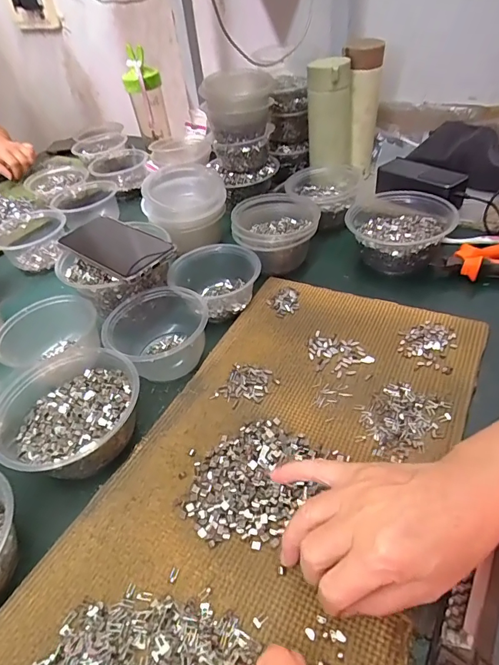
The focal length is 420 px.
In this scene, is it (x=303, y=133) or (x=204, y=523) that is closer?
(x=204, y=523)

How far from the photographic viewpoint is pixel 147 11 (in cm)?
91.5

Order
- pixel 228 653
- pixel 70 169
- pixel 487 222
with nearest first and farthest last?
pixel 228 653 < pixel 487 222 < pixel 70 169

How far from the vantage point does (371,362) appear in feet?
1.424

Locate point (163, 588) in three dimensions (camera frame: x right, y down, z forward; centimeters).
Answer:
(-6.3, 18.7, 30.7)

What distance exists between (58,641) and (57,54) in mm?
1332

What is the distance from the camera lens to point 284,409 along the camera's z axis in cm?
41.0

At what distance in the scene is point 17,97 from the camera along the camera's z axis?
1.317 metres

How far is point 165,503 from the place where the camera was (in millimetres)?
358

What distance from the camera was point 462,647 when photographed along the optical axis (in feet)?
0.820

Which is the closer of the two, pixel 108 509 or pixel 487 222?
pixel 108 509

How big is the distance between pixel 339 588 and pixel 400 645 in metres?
0.066

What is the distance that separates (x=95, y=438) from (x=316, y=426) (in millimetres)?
197

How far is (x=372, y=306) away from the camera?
497 millimetres

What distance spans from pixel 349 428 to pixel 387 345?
0.373ft

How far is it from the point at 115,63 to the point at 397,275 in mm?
956

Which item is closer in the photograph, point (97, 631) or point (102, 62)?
point (97, 631)

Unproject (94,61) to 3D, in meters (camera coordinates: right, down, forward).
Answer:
(-0.402, -0.702, 1.087)

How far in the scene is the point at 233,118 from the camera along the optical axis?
643mm

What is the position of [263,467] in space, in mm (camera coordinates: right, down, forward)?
(12, 115, 357)

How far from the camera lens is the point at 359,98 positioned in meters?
0.648

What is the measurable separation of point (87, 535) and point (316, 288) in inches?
14.33

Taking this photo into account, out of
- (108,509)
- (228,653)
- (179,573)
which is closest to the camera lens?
(228,653)
